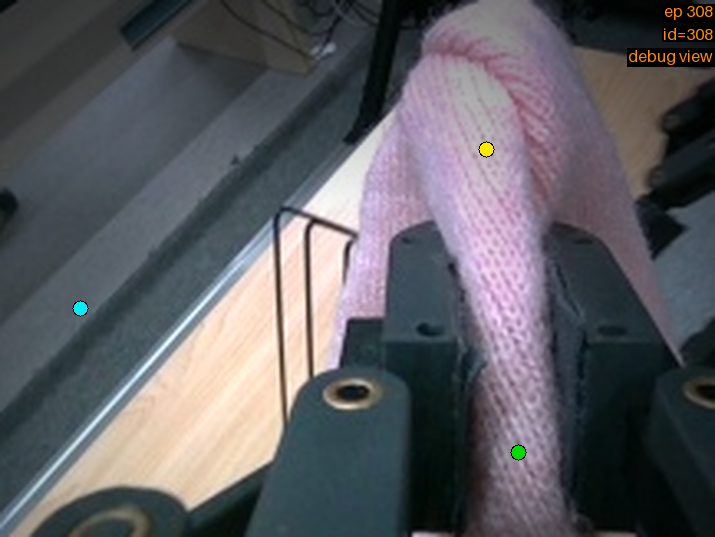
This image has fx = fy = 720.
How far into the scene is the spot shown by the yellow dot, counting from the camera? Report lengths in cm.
Approx. 10.4 centimeters.
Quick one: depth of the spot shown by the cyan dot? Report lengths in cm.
Approx. 158.6 centimeters.
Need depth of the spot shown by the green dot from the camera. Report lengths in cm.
Approx. 8.5 centimeters.
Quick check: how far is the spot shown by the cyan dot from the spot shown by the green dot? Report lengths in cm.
Approx. 161.9 centimeters.
